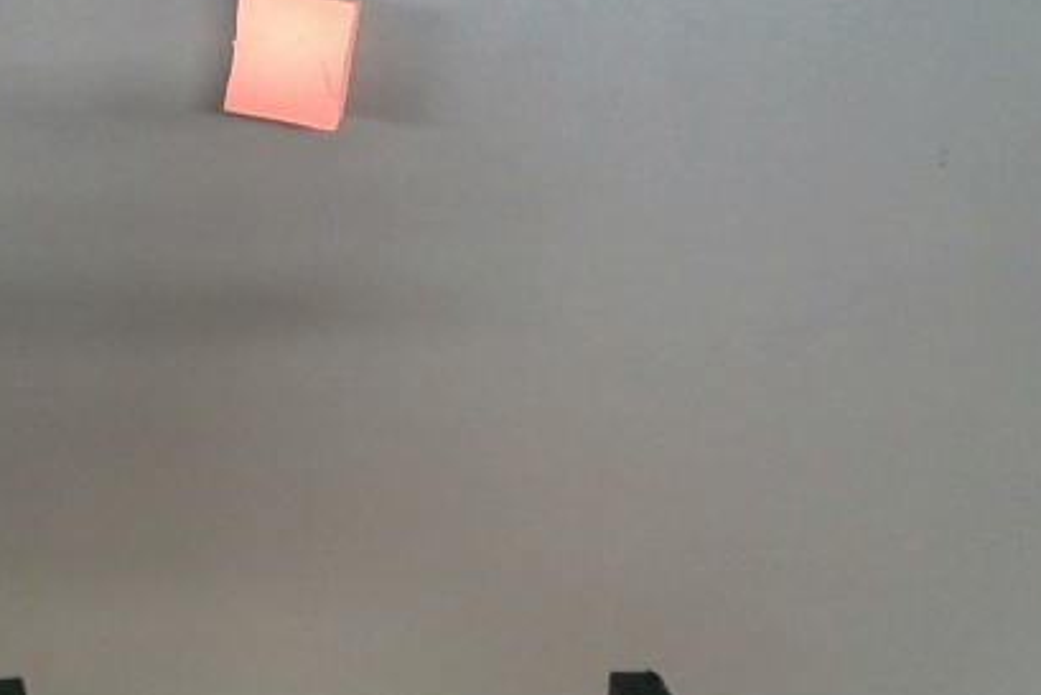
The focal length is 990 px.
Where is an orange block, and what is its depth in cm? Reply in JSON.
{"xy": [296, 34], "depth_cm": 47.9}
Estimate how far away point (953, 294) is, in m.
0.579
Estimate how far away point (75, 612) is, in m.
0.665
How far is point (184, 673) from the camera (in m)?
0.680
